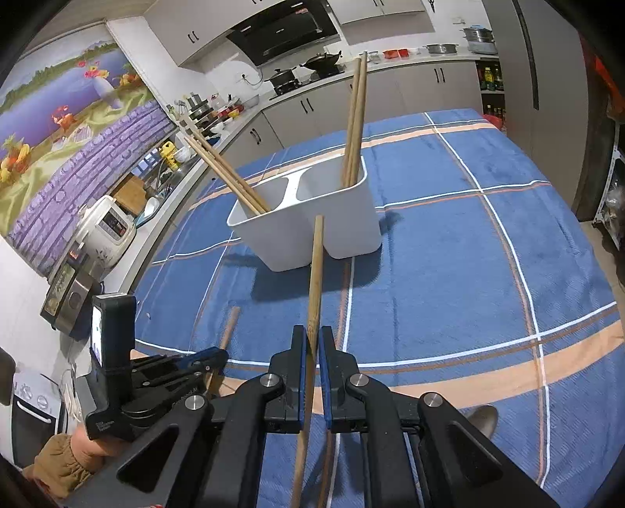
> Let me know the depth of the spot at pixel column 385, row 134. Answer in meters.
0.425 meters
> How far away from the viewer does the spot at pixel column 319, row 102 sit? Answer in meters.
1.680 meters
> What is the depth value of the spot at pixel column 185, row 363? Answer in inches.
8.5 inches
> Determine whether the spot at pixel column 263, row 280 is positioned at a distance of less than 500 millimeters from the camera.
yes
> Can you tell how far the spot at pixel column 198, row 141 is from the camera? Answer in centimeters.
26.6 centimeters
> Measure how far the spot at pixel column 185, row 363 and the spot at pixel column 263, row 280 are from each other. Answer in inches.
5.8 inches
